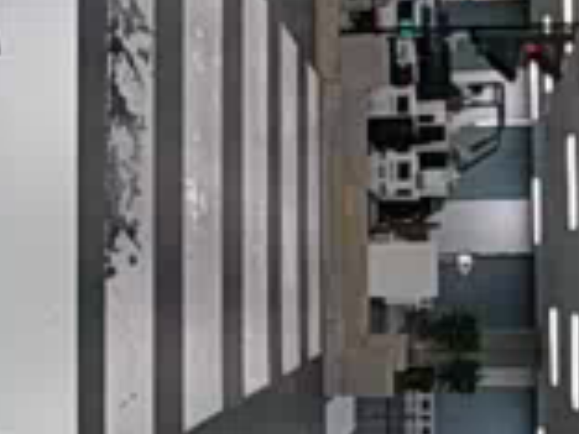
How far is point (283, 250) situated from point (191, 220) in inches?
72.53

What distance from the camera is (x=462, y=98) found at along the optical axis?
11136 mm

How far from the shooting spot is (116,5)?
8.658 feet

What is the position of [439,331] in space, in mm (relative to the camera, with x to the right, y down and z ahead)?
(2555, 1976, 13774)

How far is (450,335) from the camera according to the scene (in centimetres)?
1370.1

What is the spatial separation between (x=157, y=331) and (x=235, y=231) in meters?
1.15

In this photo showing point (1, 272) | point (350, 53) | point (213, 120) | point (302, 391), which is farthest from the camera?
point (350, 53)

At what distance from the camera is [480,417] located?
44.521 feet

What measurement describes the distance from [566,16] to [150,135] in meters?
9.10

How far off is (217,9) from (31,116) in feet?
10.87

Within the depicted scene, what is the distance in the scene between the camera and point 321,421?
21.078ft

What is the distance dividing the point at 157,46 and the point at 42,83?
96.62 inches

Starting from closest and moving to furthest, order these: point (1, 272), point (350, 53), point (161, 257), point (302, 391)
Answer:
1. point (1, 272)
2. point (161, 257)
3. point (302, 391)
4. point (350, 53)

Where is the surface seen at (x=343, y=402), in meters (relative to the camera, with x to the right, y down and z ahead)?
(0.511, 1.795, 7.738)

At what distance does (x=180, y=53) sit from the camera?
3.25 metres

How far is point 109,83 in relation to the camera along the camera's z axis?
2.56 metres

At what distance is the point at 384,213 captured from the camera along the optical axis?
10229 mm

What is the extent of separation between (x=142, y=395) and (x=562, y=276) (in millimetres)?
9704

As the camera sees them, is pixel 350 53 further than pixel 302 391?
Yes

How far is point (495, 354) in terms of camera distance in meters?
13.46

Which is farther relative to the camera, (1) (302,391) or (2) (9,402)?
(1) (302,391)

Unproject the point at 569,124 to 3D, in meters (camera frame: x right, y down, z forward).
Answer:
(3.661, -1.211, 10.637)

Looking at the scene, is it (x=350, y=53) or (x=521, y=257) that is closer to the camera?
(x=350, y=53)
